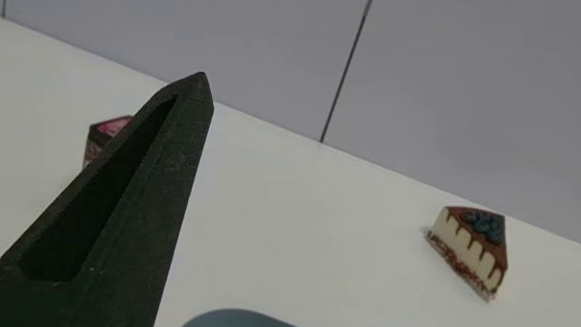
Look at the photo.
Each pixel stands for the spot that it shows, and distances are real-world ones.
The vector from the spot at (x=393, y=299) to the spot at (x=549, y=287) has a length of 189 mm.
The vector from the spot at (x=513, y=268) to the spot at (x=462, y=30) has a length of 252 mm.
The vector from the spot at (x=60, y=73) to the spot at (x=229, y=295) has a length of 360 mm.
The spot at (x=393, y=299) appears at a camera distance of 527 mm.
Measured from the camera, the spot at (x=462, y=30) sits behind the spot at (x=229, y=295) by 138 mm.
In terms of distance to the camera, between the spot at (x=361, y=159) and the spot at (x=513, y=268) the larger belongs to the spot at (x=361, y=159).
